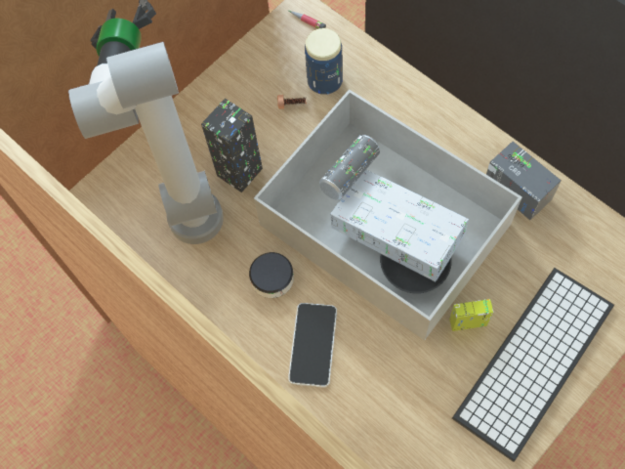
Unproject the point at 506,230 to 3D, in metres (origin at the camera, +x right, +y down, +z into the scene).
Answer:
(0.382, -0.009, 1.686)

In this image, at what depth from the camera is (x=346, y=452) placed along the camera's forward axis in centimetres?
94.6

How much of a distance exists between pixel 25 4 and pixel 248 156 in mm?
488

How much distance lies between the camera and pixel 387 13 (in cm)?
225.8

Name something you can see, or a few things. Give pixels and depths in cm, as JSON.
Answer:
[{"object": "box", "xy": [524, 179], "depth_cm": 164.0}]

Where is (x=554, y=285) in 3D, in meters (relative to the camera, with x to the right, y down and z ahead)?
(0.458, 0.097, 1.621)

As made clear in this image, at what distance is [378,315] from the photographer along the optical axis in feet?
5.34

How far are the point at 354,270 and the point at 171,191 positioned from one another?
364 mm

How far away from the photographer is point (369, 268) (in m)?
1.67

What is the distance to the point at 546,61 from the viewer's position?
1924 mm

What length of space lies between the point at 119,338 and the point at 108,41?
1.33 meters

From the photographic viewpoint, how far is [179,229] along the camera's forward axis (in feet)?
5.51

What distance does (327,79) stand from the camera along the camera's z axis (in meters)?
1.78

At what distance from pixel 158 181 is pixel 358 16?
1549 millimetres

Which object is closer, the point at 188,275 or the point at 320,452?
the point at 320,452

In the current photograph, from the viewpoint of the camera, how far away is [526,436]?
4.963 ft

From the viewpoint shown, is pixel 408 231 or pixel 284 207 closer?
pixel 408 231

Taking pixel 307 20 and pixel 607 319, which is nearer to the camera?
pixel 607 319
